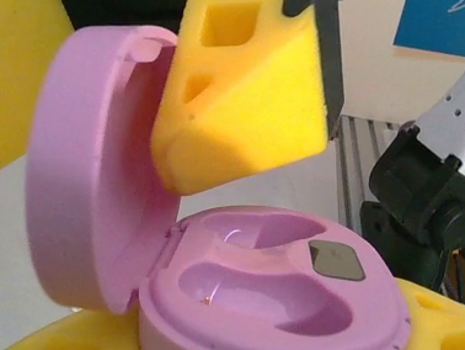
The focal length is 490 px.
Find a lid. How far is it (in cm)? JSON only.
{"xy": [95, 195], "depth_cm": 5.6}
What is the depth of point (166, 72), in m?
0.087
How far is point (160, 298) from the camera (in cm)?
6.2
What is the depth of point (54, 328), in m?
0.072
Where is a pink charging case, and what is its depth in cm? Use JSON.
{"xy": [273, 330], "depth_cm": 5.7}
